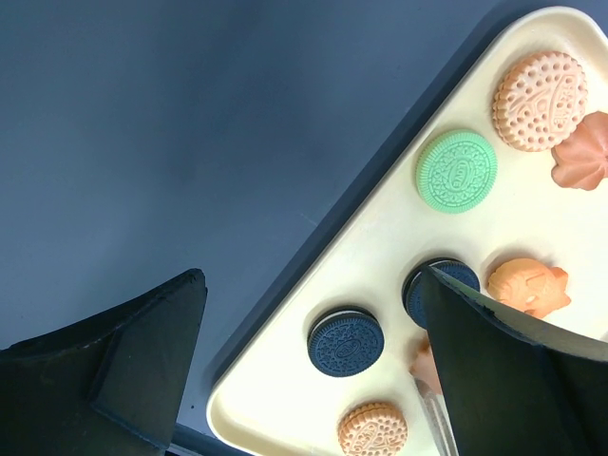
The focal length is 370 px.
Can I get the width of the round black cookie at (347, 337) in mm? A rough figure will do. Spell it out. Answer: forty-five millimetres
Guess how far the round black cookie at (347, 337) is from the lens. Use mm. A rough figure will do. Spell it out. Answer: two hundred sixteen millimetres
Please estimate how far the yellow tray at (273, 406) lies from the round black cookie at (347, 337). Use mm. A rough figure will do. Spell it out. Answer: seventy-five millimetres
